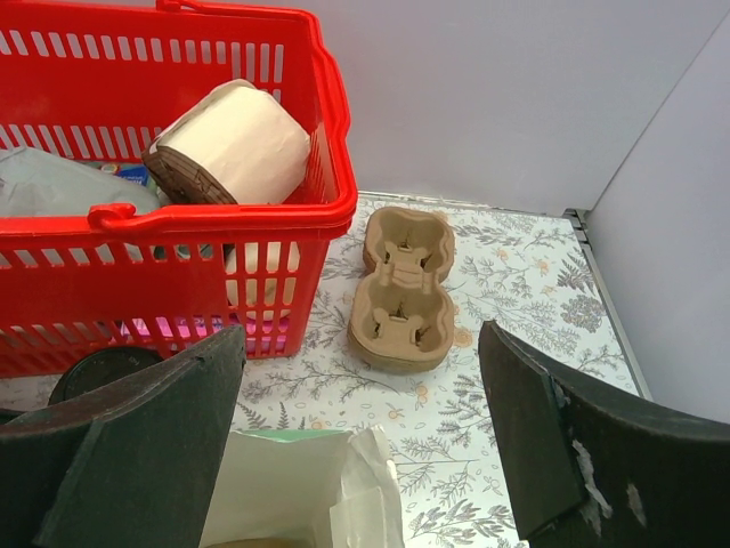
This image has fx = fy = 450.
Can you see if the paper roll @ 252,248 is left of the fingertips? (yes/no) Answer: yes
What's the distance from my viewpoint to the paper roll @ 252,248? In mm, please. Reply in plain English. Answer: The camera is separated from the paper roll @ 252,248 by 318mm.
